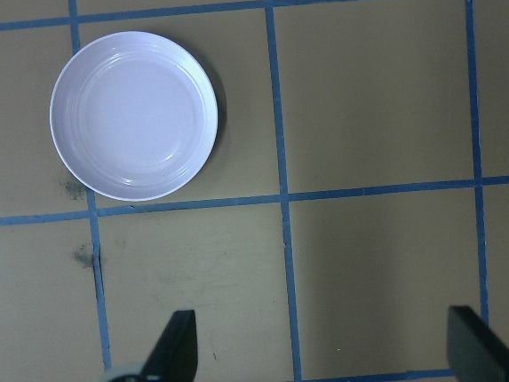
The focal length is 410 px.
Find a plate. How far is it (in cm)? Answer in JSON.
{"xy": [133, 108], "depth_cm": 50.3}
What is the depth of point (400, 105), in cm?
50.4
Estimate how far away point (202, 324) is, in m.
0.52
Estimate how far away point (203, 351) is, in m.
0.52
